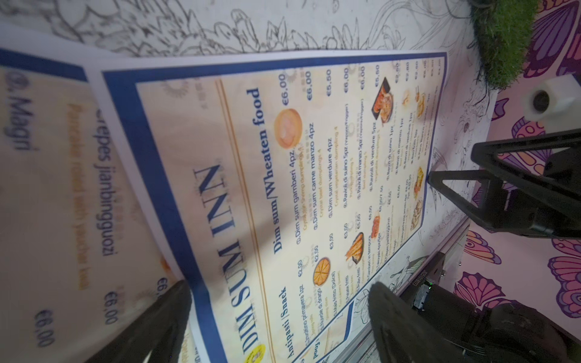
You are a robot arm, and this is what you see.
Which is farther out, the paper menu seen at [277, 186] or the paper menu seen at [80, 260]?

The paper menu seen at [277, 186].

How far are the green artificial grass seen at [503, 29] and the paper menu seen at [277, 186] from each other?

~13.3 inches.

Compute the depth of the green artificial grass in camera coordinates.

~9.5 inches.

